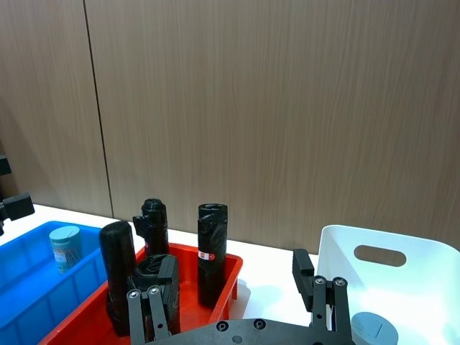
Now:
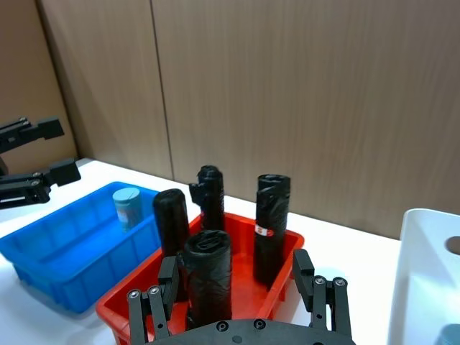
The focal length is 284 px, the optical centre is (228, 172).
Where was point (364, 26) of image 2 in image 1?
[278, 80]
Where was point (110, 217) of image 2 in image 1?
[45, 259]
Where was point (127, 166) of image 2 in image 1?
[62, 206]
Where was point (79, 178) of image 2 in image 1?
[32, 212]
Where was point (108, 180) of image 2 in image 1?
[42, 221]
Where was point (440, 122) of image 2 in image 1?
[340, 155]
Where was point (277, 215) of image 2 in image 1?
[217, 240]
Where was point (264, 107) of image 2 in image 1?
[200, 144]
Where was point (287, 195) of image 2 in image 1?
[225, 220]
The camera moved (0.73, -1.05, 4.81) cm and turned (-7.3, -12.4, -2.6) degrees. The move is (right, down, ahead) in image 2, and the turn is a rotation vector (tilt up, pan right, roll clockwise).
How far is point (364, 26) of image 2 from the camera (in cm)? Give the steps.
Match in image 1: (278, 80)
Lens distortion: small
With the camera's turn undone = (278, 80) rotated by (7.3, 12.4, 2.6) degrees = (355, 34)
Parallax in x = 355 − 364 = -9 px, too small to triangulate
Depth ≈ 41.4 cm
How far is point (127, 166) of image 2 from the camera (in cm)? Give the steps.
Match in image 1: (62, 206)
Lens distortion: small
With the camera's turn undone = (62, 206) rotated by (7.3, 12.4, 2.6) degrees = (136, 163)
Parallax in x = 136 − 127 = 9 px, too small to triangulate
Depth ≈ 83.9 cm
